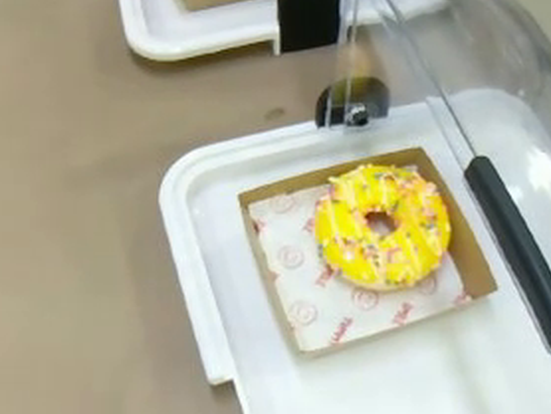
**Let me check the distance from the surface at (66, 321) to the surface at (58, 357).**
Approximately 27 mm.

**Camera-to-surface at (234, 363) range?**
Roughly 456 mm.

**Is the surface at (66, 321) less than 950 mm from the camera?**
Yes.

**How much distance separates the camera from the surface at (32, 411)?**
I'd say 454 mm.

**Length of the straight line joining the surface at (32, 411) and the surface at (234, 363)?**
roughly 143 mm

**what is distance of the surface at (58, 357) to the camera**
Maybe 475 mm.

**How far back from the lens is the surface at (440, 341)?**
Looks like 468 mm.

